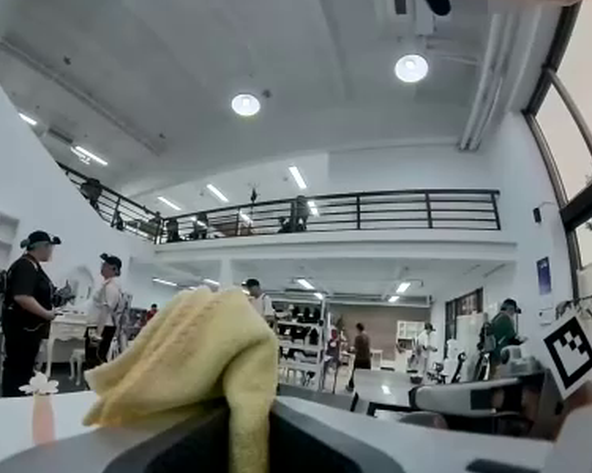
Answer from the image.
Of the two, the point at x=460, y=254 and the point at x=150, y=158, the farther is the point at x=150, y=158.
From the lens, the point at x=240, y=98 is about 431 cm away.
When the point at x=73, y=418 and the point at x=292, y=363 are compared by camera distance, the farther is the point at x=292, y=363.
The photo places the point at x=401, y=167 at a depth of 518 cm.
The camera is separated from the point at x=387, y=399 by 125 cm.
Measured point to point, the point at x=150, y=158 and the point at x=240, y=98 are 469 cm apart.
